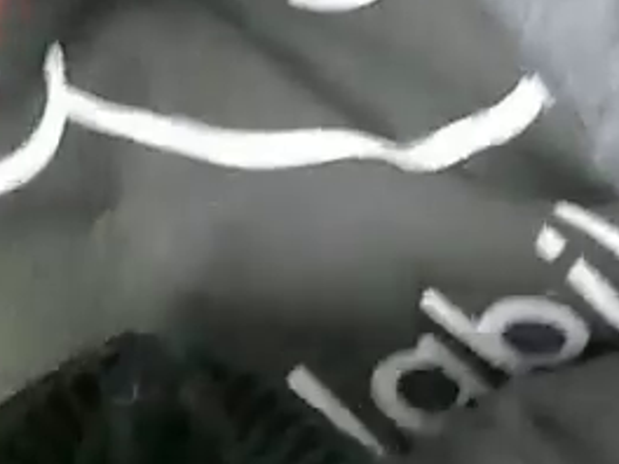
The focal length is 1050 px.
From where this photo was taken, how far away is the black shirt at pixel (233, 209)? 13.4 centimetres
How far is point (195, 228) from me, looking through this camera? 13.4 centimetres
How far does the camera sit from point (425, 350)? 13.6 centimetres
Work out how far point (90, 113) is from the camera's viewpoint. 13.1 centimetres
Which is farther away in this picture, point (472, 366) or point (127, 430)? point (472, 366)
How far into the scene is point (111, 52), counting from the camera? 13.1 centimetres
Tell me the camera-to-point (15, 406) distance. 11.1 centimetres
